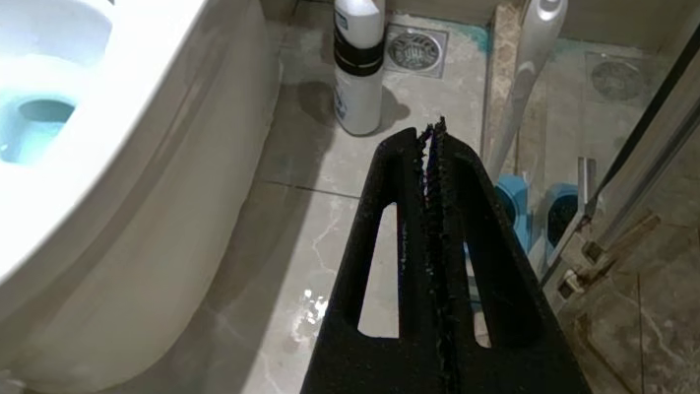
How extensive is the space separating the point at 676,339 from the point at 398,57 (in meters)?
0.56

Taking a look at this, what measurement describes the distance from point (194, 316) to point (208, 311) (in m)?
0.02

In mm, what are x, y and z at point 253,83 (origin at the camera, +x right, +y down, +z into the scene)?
(-125, -145, 807)

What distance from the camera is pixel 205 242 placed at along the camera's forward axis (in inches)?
29.61

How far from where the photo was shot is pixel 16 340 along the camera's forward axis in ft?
1.37

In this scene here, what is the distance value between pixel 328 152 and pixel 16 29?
16.86 inches

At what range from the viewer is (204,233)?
745 mm

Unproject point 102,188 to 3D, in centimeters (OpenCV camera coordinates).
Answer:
(-15.7, -0.5, 40.1)

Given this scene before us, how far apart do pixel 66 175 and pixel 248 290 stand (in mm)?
425

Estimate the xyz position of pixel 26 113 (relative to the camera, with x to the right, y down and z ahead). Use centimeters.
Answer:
(-33.4, -8.6, 64.9)

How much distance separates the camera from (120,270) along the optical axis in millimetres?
588

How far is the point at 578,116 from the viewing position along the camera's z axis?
0.51 meters

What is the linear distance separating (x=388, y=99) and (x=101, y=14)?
48.3cm

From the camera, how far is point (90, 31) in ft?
1.92

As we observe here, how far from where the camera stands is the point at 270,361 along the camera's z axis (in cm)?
74.9

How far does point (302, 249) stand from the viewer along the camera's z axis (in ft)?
2.71

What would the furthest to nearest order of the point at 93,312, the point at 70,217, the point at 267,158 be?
the point at 267,158 → the point at 93,312 → the point at 70,217

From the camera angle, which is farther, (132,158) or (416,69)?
(416,69)

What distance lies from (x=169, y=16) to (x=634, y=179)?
1.119 ft

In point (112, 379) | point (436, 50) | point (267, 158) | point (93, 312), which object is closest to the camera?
point (93, 312)

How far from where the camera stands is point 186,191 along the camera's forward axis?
26.20 inches

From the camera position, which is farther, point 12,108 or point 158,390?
point 158,390

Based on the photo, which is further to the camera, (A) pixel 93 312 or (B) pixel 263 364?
(B) pixel 263 364
